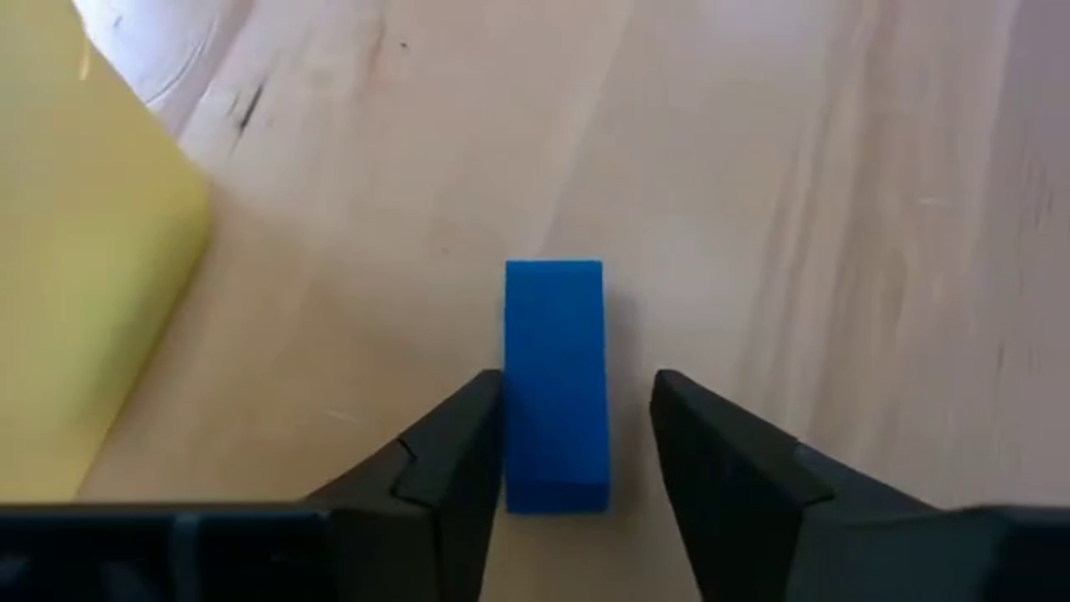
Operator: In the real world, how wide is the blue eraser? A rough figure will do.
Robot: For the blue eraser, the width is 2cm.
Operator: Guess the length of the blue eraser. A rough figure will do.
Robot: In the real world, the longest dimension of the blue eraser is about 4cm.
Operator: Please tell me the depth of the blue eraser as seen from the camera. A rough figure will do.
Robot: The scene depth at the blue eraser is 9cm.
